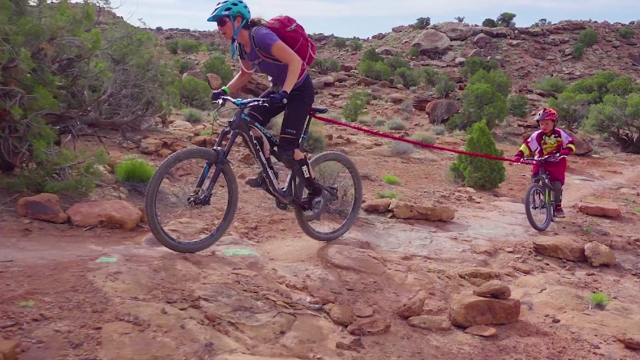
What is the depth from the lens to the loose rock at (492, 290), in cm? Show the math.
Opposite edges: (474, 290), (511, 294)
Real span across the view: about 29.2 cm
Span in the image = sqrt((511 - 474)^2 + (294 - 290)^2) = 37 px
Focal length: about 570 px
Depth = focal length * real span / span in the image = 570 * 29.2 / 37 = 449.8 cm
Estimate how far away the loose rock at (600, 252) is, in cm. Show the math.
Opposite edges: (584, 254), (614, 254)
Real span across the view: about 32.1 cm
Span in the image = 614 - 584 = 30 px
Depth = focal length * real span / span in the image = 570 * 32.1 / 30 = 609.9 cm
